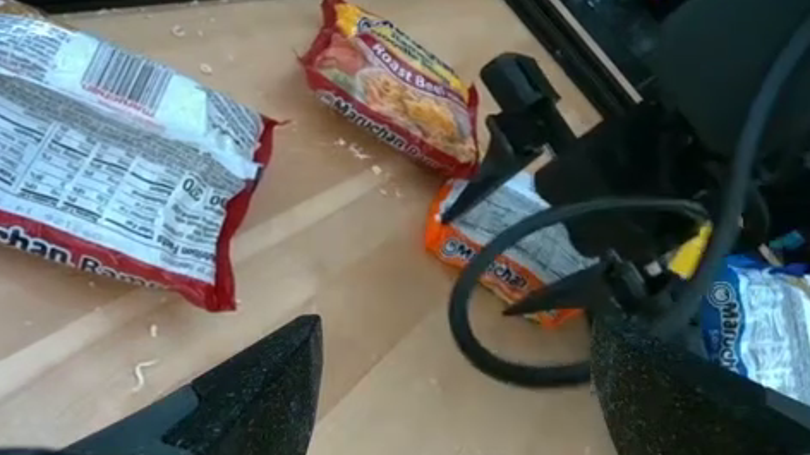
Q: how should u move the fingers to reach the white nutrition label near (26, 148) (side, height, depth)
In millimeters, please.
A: Left by 153 millimetres, then up by 17 millimetres, then forward by 110 millimetres.
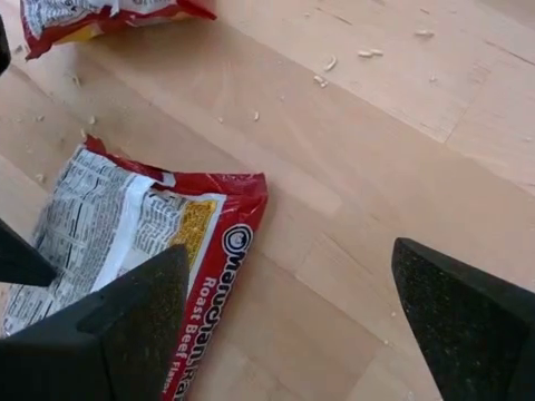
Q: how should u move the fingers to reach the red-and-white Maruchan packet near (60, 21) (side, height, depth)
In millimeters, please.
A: Left by 117 millimetres, then up by 79 millimetres, then forward by 121 millimetres.
